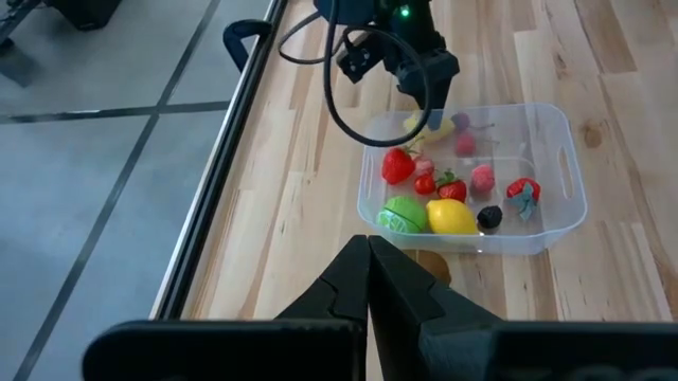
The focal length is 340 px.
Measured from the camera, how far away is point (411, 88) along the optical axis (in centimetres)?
37.3

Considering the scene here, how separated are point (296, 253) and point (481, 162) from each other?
24.9 centimetres

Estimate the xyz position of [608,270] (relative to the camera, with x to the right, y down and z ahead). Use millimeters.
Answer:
(256, 74, 326)

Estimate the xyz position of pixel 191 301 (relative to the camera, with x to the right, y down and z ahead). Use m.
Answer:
(-0.182, 0.130, 0.412)

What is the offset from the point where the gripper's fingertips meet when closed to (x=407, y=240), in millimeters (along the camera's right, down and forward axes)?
(60, 31, 257)

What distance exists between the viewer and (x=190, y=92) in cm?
197.4

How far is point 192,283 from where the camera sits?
42.5 centimetres

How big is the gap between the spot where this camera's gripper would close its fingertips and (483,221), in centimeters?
29.6

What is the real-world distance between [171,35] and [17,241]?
1.545 metres

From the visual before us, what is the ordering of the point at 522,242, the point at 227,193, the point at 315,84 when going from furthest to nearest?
1. the point at 315,84
2. the point at 227,193
3. the point at 522,242

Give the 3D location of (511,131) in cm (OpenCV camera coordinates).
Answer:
(20.6, -7.5, 41.4)

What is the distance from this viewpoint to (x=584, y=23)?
49.0cm

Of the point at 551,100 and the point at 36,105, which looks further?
the point at 36,105

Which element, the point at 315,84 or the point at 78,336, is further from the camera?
the point at 78,336

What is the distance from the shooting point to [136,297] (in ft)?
4.545

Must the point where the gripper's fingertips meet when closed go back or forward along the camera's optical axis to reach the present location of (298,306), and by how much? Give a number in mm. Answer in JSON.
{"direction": "back", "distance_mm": 47}

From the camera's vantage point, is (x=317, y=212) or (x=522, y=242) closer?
(x=522, y=242)

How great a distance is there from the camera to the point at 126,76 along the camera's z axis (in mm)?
2202

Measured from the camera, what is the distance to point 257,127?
20.83 inches

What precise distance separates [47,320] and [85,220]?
0.461m

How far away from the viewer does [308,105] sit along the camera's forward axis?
1.713 feet

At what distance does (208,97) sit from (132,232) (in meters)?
0.828

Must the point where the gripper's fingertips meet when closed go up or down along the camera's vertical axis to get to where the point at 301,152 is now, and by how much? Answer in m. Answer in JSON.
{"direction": "up", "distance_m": 0.076}

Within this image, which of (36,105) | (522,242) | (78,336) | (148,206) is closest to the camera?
(522,242)

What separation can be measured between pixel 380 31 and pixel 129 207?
1.682 m

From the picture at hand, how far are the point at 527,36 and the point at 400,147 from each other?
27.3cm

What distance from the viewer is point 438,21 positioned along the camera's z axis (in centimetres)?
57.3
